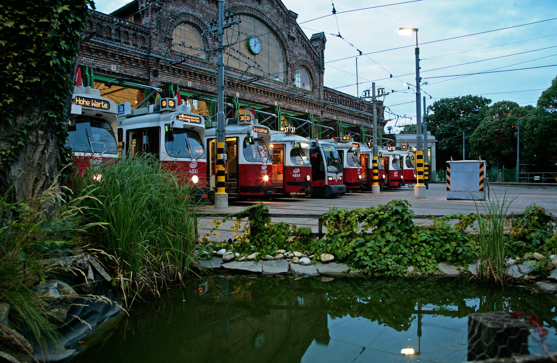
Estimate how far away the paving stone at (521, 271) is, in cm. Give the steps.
Edges: (506, 274), (531, 263)
Actual span ≈ 34.3 cm
Apparent span = sqrt((531 - 506)^2 + (274 - 263)^2) = 27 px
Focal length ≈ 370 px
Distance = focal length * actual span / apparent span = 370 * 34.3 / 27 = 470.0 cm
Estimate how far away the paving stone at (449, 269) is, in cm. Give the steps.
Edges: (437, 263), (459, 274)
Actual span ≈ 33.8 cm
Apparent span = sqrt((459 - 437)^2 + (274 - 263)^2) = 25 px
Distance = focal length * actual span / apparent span = 370 * 33.8 / 25 = 500.2 cm
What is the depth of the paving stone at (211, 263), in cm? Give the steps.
Edges: (200, 262), (223, 262)
Actual span ≈ 35.0 cm
Apparent span = 223 - 200 = 23 px
Distance = focal length * actual span / apparent span = 370 * 35.0 / 23 = 563.0 cm
